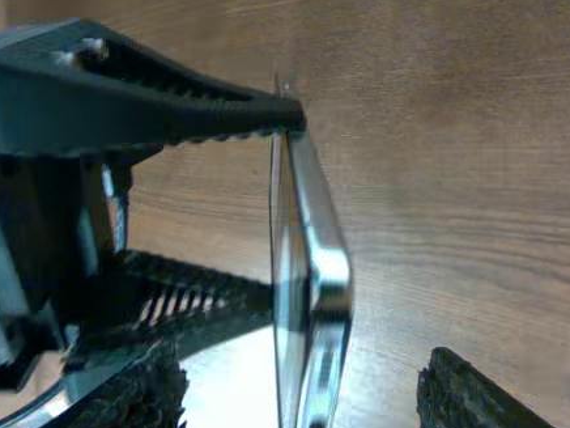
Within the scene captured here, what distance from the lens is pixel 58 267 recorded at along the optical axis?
0.469 ft

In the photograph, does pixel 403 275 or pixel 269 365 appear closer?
pixel 403 275

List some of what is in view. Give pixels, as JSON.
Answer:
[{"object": "phone", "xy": [313, 283]}]

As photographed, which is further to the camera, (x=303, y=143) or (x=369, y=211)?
(x=369, y=211)

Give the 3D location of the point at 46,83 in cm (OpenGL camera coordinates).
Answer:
(-5.2, 2.9, -9.5)

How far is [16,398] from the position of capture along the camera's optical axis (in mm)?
729

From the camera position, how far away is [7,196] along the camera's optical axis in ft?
0.360

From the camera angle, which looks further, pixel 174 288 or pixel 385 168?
pixel 385 168

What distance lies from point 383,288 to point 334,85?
0.446 feet

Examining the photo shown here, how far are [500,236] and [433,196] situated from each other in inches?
1.65

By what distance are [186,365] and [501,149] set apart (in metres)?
0.355

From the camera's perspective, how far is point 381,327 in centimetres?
27.2

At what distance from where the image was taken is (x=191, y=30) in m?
0.373

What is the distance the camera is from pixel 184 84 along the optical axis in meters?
0.131

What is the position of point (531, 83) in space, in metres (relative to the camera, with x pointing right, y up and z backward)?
(0.121, 0.064, -0.201)

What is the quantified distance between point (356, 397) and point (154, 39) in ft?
1.190

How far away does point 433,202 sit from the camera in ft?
0.790

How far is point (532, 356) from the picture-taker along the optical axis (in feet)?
0.697
